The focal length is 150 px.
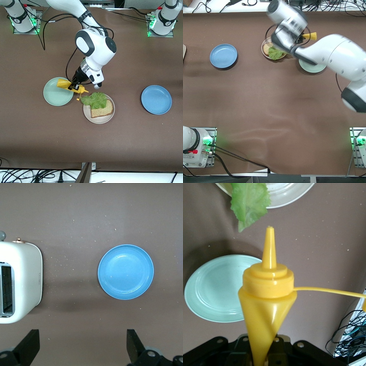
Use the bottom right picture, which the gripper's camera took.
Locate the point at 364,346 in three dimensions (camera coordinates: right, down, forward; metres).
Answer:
(0.504, 0.404, 0.805)

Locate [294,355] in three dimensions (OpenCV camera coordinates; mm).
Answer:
(14, 59, 105)

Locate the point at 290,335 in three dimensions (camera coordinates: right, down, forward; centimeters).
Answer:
(6.7, 25.1, 60.3)

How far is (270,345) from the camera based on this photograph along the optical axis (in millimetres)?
107

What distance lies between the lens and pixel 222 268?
0.304 metres

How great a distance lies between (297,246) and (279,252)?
0.046 m

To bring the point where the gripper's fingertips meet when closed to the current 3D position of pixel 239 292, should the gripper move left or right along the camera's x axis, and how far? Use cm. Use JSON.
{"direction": "left", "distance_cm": 1.8}

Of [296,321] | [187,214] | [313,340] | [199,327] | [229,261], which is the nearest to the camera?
[187,214]

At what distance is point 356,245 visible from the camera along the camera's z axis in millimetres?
407

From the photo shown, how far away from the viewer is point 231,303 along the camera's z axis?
374mm

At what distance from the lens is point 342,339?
75.5cm

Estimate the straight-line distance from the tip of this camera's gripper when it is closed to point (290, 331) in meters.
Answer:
0.455

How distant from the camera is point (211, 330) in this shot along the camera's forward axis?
42.2cm

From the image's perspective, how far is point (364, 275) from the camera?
20.20 inches

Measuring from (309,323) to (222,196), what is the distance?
537mm

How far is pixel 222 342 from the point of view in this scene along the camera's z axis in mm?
109

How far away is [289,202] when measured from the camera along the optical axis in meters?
0.250

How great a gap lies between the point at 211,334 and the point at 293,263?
314 millimetres

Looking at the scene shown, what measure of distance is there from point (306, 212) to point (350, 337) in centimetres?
72.0

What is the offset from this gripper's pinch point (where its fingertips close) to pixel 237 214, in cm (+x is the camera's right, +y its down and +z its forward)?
(-4.7, -14.7, 4.8)

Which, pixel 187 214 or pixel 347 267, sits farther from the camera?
pixel 347 267

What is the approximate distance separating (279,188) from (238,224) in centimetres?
9.2

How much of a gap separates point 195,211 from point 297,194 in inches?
6.65

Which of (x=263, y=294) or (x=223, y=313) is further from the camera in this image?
(x=223, y=313)

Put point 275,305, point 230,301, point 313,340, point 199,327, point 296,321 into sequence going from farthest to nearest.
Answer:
point 313,340, point 296,321, point 199,327, point 230,301, point 275,305

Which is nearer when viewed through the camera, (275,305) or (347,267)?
(275,305)

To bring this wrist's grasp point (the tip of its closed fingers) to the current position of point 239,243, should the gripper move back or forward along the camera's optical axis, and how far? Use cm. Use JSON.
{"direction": "forward", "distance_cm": 12.6}
